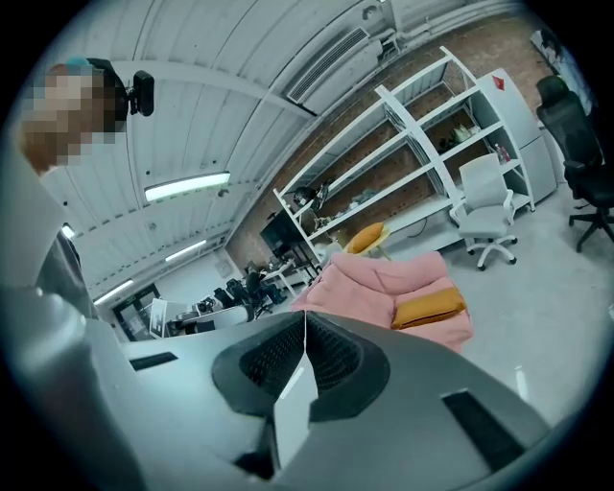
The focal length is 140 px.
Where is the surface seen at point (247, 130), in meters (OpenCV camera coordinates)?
(-0.869, -1.603, 1.675)

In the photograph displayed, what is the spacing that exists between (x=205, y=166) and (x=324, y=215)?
2.25m

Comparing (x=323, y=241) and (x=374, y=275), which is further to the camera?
(x=323, y=241)

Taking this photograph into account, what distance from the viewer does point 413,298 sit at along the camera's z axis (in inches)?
26.04

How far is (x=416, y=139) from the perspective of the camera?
42.37 inches

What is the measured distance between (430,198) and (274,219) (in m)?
2.63

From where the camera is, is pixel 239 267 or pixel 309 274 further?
pixel 239 267

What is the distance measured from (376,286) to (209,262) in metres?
5.95

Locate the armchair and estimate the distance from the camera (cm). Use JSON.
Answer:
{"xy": [379, 279], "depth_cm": 89.4}

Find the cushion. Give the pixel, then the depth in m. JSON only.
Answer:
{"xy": [429, 308], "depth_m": 0.522}

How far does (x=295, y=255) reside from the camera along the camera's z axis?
3.31 m

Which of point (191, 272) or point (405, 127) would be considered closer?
point (405, 127)

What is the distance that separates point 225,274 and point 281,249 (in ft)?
11.39

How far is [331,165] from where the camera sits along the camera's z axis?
2270mm

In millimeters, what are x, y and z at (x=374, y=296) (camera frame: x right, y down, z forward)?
(428, 346, 846)

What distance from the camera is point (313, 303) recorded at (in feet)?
2.19

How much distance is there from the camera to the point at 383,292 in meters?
0.87

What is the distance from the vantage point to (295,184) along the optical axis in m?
2.18

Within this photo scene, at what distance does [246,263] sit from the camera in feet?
17.11
